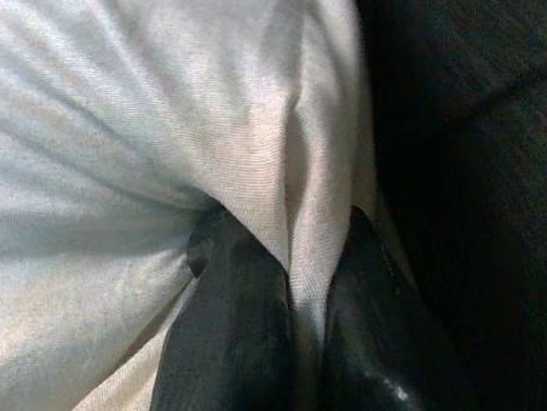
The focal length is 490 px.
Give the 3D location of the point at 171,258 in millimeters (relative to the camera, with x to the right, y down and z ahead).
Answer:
(-20, 10, 96)

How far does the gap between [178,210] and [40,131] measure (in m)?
0.028

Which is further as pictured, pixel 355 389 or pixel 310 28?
pixel 310 28

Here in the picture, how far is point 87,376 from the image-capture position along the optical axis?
0.294 feet

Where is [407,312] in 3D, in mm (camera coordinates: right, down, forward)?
(17, 13, 62)

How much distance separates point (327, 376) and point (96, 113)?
56mm

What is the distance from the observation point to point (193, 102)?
3.10 inches

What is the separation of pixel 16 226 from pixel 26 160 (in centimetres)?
1.2

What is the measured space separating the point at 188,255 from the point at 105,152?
0.023 m

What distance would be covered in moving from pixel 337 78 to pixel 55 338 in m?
0.068

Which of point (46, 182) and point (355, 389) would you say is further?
point (46, 182)

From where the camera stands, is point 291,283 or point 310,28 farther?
point 310,28

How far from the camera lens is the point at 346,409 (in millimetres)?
61

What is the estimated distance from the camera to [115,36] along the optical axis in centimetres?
8.3

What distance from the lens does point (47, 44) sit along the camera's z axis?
3.35 inches

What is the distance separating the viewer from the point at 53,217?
0.089 m

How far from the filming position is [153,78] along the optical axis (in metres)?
0.080

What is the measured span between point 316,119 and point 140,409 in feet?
0.190

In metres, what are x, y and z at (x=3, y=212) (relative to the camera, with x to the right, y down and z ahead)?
(-0.050, 0.001, 0.088)

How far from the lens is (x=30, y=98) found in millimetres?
85

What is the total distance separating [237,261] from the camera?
0.068m
